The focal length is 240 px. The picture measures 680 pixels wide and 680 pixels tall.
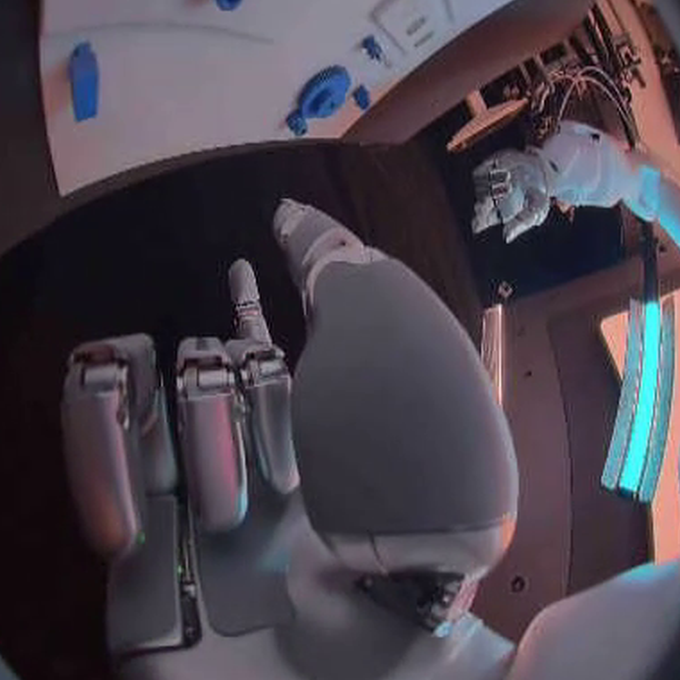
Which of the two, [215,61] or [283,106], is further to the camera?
[283,106]

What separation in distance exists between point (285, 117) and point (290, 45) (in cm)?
9.2

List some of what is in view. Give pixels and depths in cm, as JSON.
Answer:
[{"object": "board", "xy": [192, 85], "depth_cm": 10.1}]

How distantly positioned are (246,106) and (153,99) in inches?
3.49

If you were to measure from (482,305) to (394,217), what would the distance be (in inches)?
73.85

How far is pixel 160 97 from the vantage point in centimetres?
9.2

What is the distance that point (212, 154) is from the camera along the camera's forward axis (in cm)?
18.8

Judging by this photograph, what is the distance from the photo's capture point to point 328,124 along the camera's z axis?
281 millimetres

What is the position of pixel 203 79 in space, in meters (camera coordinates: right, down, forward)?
(-0.087, -0.137, 0.104)

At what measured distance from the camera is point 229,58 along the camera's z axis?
0.10 meters

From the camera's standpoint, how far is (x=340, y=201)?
2.793ft

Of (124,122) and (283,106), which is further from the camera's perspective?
(283,106)

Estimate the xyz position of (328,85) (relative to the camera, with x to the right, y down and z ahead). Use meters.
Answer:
(-0.006, -0.192, 0.177)

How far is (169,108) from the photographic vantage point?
0.343 ft

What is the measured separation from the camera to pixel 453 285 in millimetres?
1729

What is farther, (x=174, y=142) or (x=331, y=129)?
(x=331, y=129)

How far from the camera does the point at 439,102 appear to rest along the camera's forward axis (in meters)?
0.42

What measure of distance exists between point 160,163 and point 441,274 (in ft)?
5.42
